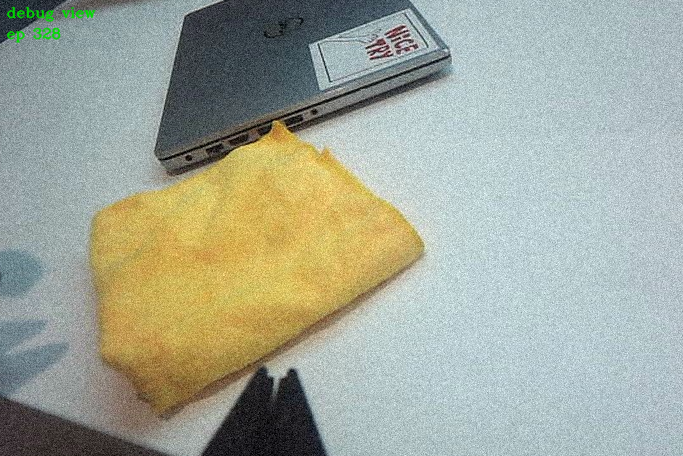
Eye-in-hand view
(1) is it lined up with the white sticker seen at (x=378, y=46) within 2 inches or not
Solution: Nope.
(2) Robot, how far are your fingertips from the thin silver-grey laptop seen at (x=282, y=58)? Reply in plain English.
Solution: 16.6 inches from the fingertips.
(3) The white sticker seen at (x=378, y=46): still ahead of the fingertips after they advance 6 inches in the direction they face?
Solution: Yep.
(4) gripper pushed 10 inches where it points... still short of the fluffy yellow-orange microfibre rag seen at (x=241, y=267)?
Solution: Nope.
